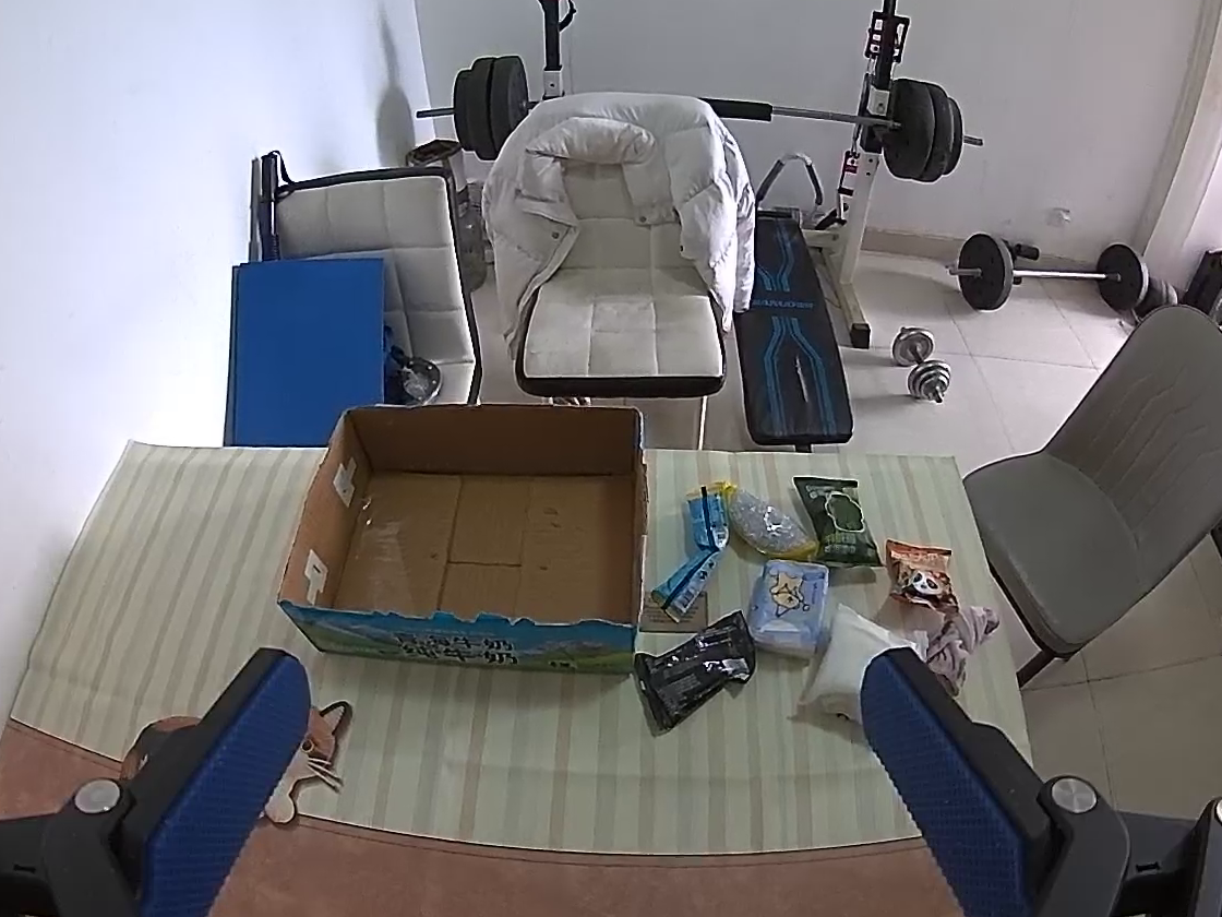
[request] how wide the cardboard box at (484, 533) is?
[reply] 35.2 cm
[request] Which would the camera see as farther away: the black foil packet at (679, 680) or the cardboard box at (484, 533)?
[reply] the cardboard box
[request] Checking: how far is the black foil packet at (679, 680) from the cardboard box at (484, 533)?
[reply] 26.5 cm
